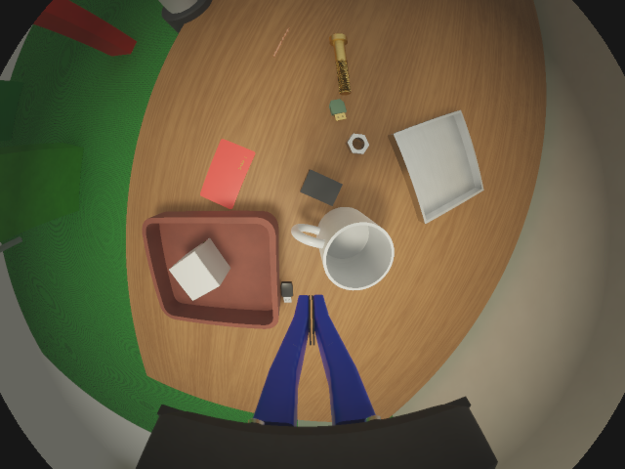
(1) Can you tell how far the spot at (542, 311) is from the camera?
Solution: Somewhere near 0.252m.
(2) Verify: the nut at (362, 143) has smaller depth from the camera than the mug at (351, 248).
Solution: yes
(3) Between the cube at (200, 270) and the tray at (238, 251), which is at greater depth?
Solution: The tray sits farther back.
(4) Which is farther out, the USB stick at (287, 291) or the plug at (338, 109)?
Solution: The USB stick is more distant.
(5) Of the spot at (140, 183) and the spot at (532, 258), which lies nearer to the camera?
Solution: Closer: the spot at (140, 183)
(6) Give an estimate of the distance between the cube at (200, 270) and the card at (227, 173).
Solution: approx 0.133m
(7) What's the distance to the spot at (176, 357) from the camera position?
Solution: Around 0.374m.
(8) What is the depth value of the card at (227, 173)?
Solution: Roughly 0.273m.
